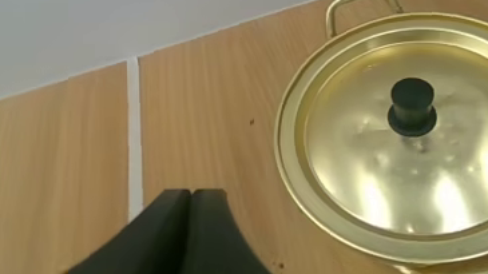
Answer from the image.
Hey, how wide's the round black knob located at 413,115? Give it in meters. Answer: 0.021 meters
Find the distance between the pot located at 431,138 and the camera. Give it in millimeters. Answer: 293 millimeters
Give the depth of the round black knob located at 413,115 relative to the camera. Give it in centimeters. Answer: 28.5 centimeters
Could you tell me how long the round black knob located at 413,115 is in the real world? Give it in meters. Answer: 0.033 meters
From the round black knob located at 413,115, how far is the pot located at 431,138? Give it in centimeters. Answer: 2.0 centimeters
